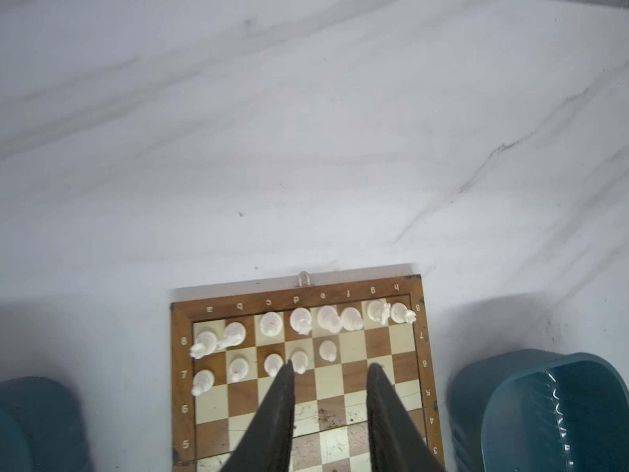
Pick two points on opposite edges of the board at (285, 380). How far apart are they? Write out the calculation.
Physical size ≈ 23.9 cm
Endpoints: (172, 388), (432, 370)
Size in the image = √((432 - 172)² + (388 - 370)²) = 261 px
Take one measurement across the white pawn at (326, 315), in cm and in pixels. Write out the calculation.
Physical size ≈ 2.7 cm
Endpoints: (322, 306), (335, 333)
Size in the image = √((335 - 322)² + (333 - 306)²) = 30 px
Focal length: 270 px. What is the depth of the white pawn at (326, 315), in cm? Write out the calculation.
Distance = focal length × physical size / size in the image = 270 × 2.7 / 30 = 24.3 cm
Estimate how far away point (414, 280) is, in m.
0.275
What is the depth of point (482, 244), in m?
0.315
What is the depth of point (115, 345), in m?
0.230
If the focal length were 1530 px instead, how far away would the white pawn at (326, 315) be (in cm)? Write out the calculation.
Distance = focal length × physical size / size in the image = 1530 × 2.7 / 30 = 137.7 cm
